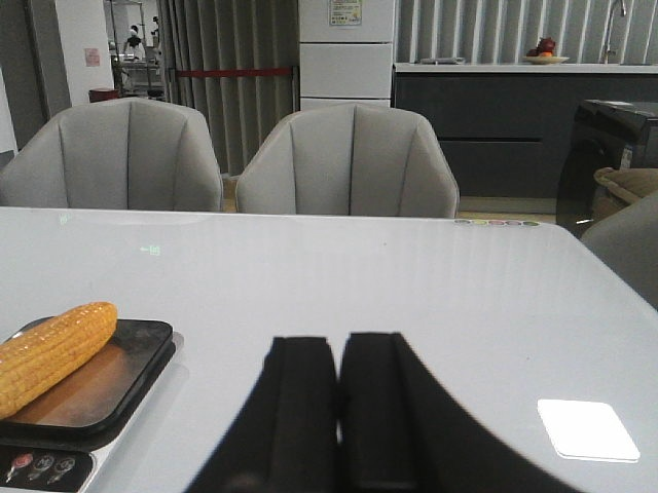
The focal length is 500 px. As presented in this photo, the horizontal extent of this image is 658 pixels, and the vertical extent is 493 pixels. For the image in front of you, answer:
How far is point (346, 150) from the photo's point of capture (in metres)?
1.18

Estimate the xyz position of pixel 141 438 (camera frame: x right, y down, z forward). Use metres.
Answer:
(-0.138, 0.152, 0.381)

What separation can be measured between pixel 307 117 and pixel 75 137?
53.9cm

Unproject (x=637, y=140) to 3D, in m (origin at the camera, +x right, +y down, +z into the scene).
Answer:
(0.997, -0.302, 1.632)

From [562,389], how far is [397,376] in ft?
1.31

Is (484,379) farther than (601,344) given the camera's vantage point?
No

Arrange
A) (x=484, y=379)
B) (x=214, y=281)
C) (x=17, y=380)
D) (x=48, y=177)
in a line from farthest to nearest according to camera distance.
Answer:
(x=48, y=177)
(x=214, y=281)
(x=484, y=379)
(x=17, y=380)

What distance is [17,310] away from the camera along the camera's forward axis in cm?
57.1

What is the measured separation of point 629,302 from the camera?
0.59m

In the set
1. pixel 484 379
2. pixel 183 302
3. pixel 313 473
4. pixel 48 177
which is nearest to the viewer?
pixel 313 473

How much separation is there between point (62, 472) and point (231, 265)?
1.264 ft

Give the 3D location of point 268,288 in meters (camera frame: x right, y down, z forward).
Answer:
(-0.070, 0.066, 0.623)

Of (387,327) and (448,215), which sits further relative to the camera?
(448,215)

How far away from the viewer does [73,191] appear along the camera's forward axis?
3.888 feet

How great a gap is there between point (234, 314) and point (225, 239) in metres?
0.24

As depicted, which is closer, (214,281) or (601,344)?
(601,344)

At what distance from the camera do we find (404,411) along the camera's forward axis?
0.09 meters

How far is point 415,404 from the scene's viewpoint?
3.48 inches

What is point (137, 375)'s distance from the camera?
39.0 cm

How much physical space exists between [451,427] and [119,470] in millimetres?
340

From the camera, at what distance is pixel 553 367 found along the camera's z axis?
469 millimetres

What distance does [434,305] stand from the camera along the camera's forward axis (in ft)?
1.91

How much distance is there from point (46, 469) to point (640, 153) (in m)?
1.80
